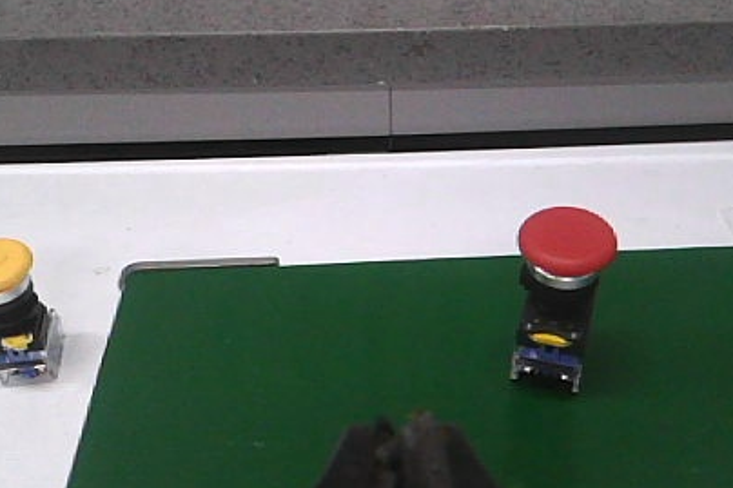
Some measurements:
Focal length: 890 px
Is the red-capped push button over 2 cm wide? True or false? true
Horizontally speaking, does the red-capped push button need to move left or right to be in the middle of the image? left
